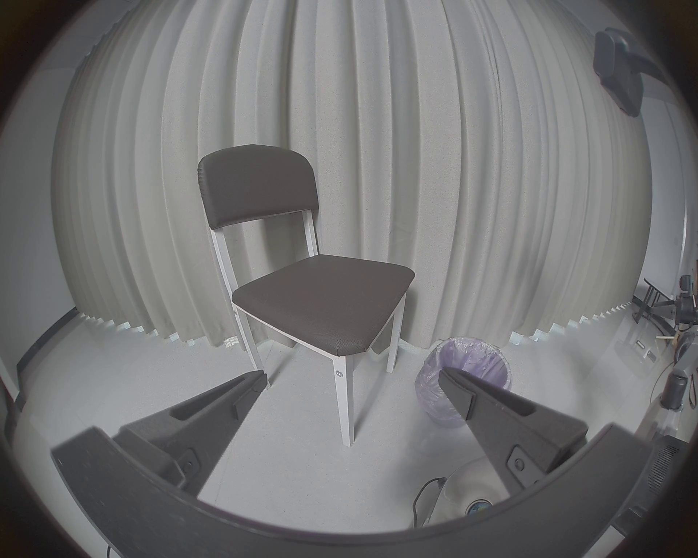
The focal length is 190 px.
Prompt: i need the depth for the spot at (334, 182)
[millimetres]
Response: About 595 mm from the camera.

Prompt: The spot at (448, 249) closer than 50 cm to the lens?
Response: no

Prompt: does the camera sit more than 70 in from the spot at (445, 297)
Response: no

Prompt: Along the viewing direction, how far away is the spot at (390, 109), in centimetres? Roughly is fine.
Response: About 42 cm.

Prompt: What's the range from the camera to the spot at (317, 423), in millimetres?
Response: About 519 mm.

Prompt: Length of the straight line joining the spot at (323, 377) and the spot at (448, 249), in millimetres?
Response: Somewhere around 675 mm.

